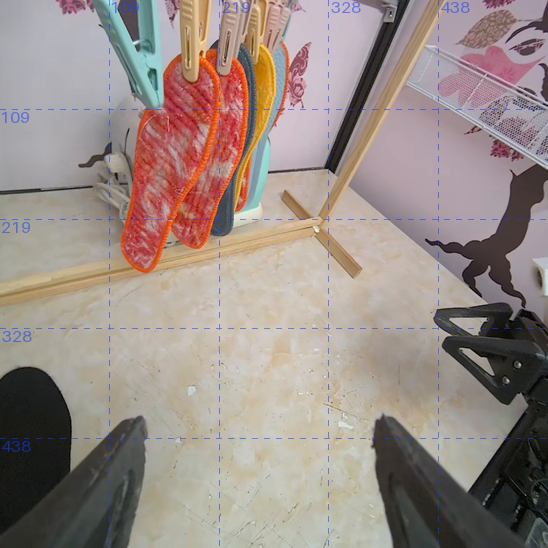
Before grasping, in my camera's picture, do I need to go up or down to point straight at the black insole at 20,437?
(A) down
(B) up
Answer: A
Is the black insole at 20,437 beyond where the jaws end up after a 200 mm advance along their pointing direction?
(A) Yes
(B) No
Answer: B
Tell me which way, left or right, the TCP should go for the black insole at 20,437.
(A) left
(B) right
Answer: A
